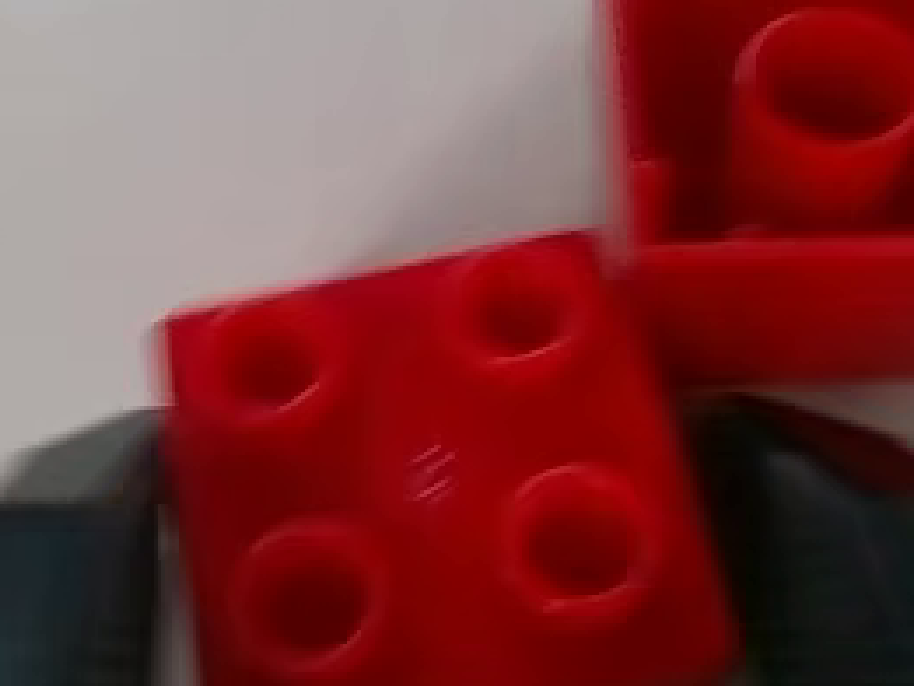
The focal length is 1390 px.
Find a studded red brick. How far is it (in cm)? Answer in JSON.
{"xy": [439, 509], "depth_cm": 8.5}
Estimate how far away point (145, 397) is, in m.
0.106
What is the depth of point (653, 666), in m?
0.079
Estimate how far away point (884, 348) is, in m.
0.097
